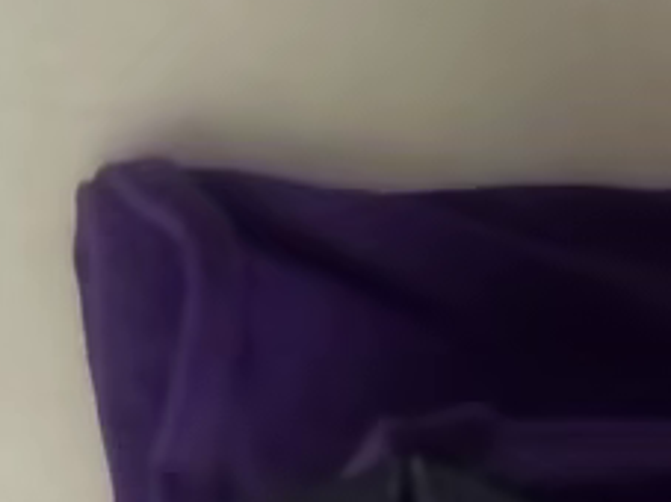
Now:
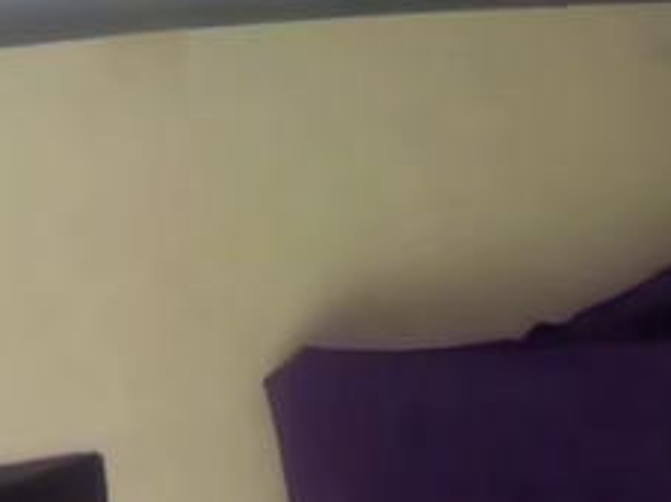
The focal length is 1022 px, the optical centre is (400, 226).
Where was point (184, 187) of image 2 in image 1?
[659, 11]
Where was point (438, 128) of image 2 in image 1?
out of view
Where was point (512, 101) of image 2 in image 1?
out of view
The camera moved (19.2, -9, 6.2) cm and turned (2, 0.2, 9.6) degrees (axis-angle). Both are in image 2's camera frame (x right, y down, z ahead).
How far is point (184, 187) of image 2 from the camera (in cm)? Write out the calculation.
Same point in image 1: (659, 11)
Lens distortion: too large to triangulate
Depth ≈ 41.1 cm
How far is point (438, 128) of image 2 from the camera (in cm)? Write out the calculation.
Same point in image 1: out of view, so can't triangulate
Depth ≈ 47.8 cm
